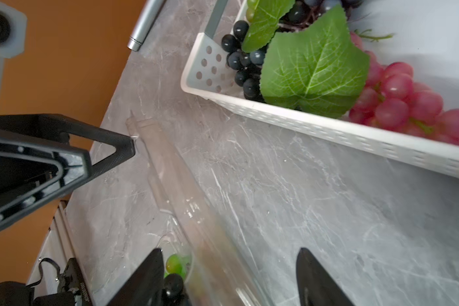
If a tool sits on the left side of the green leaf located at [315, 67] in the camera's view and pushes it sideways, will the green leaf move away from the gripper?
Options: no | yes
yes
Which side should I shove the green leaf from, right or left, so it slides out of the frame across the more distant side edge?
Options: right | left
right
